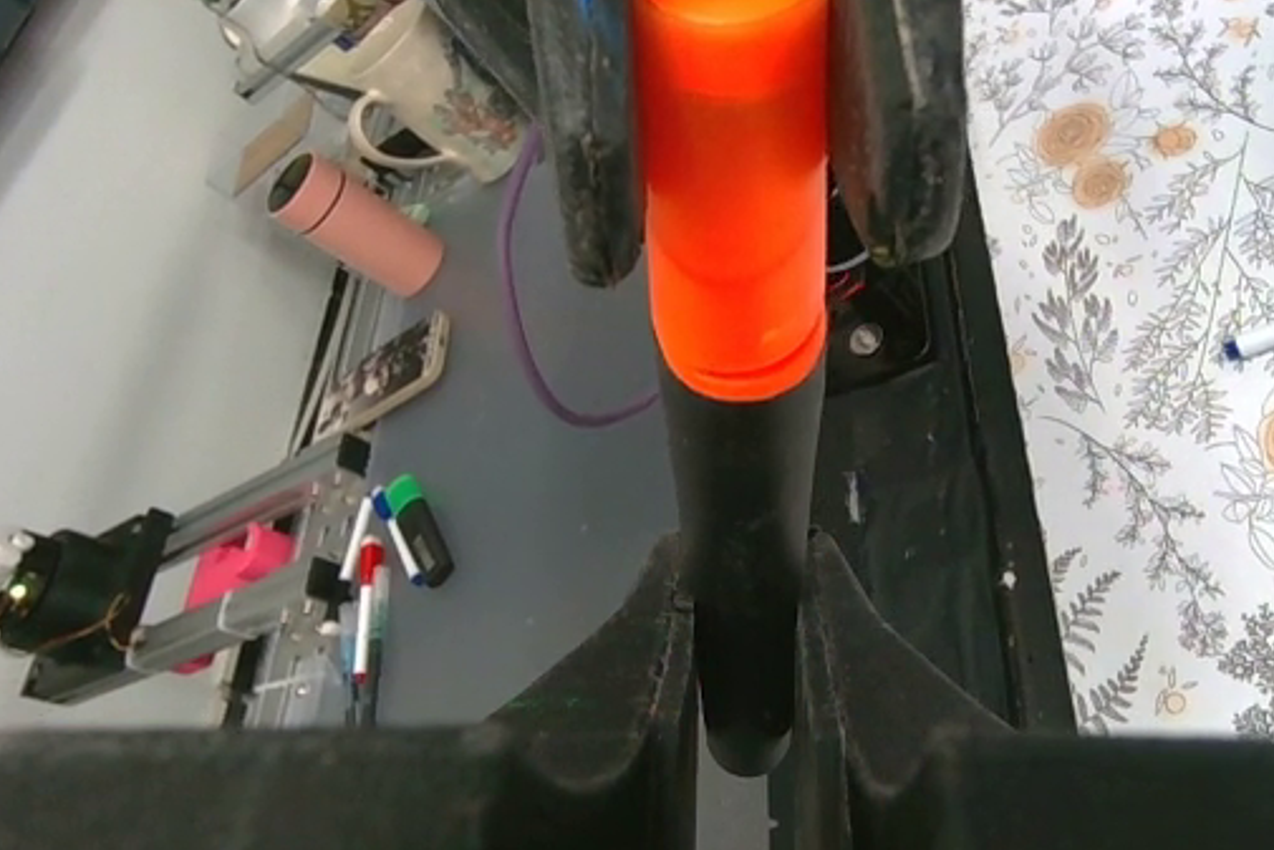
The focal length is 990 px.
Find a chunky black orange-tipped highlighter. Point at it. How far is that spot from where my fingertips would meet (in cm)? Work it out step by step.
Where the fingertips would meet: pixel (756, 549), depth: about 14.9 cm
Chunky black orange-tipped highlighter: pixel (727, 13), depth: about 6.7 cm
Ahead = object depth - fingertip depth = 6.7 - 14.9 = -8.2 cm
Right of the fingertips: about -0.1 cm
Down from the fingertips: about -4.7 cm
Distance = sqrt(ahead^2 + right^2 + down^2) = sqrt((-8.2)^2 + (-0.1)^2 + (-4.7)^2) = 9.5 cm
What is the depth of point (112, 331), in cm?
216.1
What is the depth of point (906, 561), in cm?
46.4
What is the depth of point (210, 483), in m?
2.261
